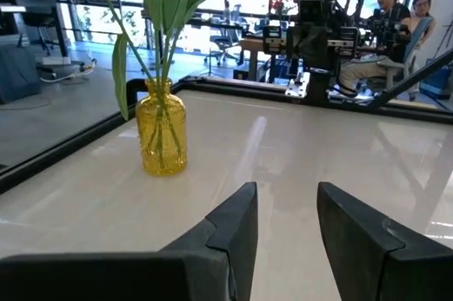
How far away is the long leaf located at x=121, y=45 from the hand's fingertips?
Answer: Something like 33.1 cm.
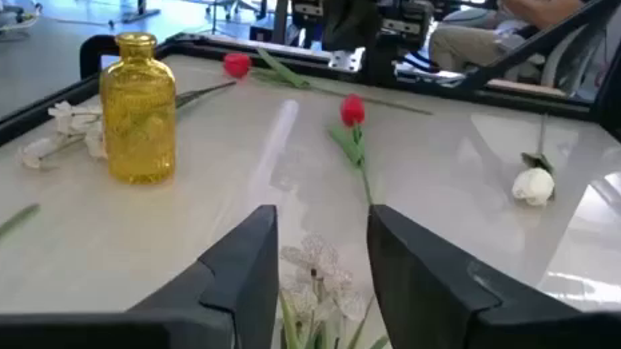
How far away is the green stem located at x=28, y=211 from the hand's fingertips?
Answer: Something like 32.6 cm.
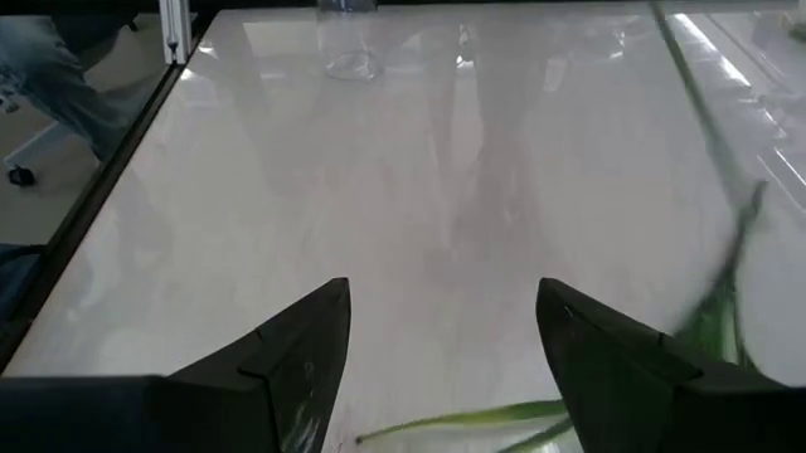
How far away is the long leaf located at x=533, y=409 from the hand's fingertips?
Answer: Something like 12.5 cm.
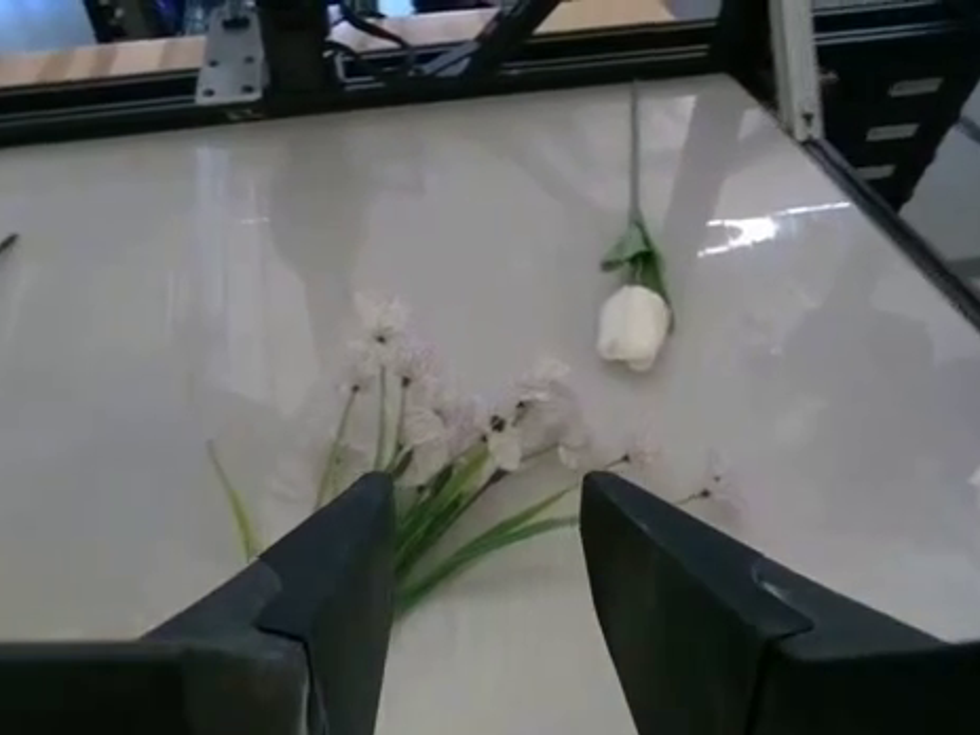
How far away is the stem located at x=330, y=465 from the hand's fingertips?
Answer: Something like 23.2 cm.
